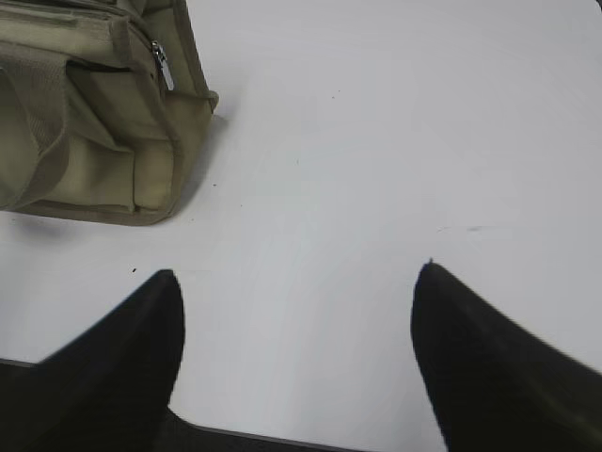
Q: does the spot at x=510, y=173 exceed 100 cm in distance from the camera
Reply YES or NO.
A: NO
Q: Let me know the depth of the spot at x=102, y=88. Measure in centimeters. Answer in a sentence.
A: The distance between the lens and the spot at x=102, y=88 is 31 cm.
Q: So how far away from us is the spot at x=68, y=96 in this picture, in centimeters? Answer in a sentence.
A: Measured from the camera, the spot at x=68, y=96 is 30 cm away.
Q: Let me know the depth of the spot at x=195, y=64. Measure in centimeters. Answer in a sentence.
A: Seen from the camera, the spot at x=195, y=64 lies at a depth of 39 cm.
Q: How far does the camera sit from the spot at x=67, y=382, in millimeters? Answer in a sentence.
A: The spot at x=67, y=382 has a depth from the camera of 72 mm.
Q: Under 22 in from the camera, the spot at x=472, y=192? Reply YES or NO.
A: YES
